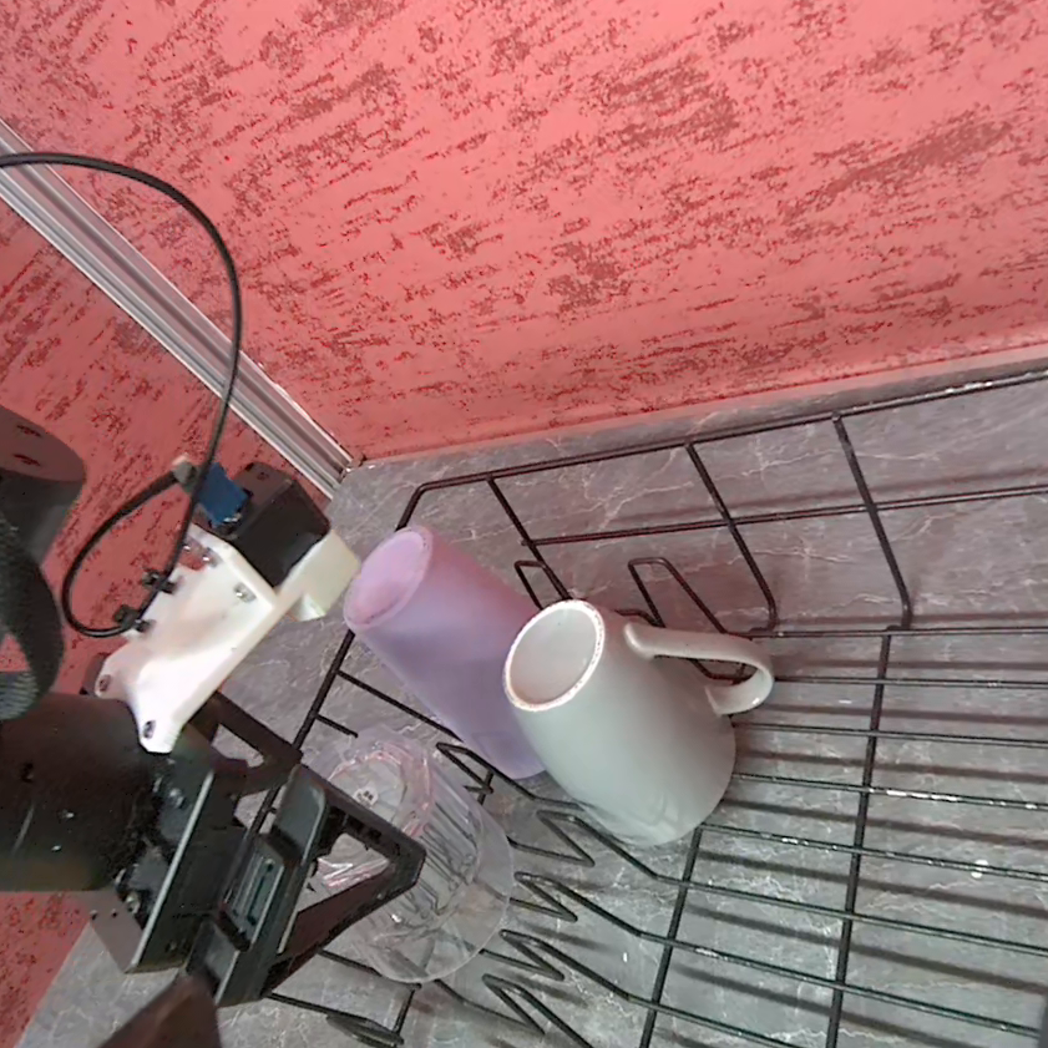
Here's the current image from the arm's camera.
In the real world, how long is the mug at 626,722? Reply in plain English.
Roughly 12.1 cm at its longest.
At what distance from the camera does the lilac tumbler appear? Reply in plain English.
About 40.8 cm.
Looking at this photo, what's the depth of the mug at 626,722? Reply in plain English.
The depth is 35.7 cm.
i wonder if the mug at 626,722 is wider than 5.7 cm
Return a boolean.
True
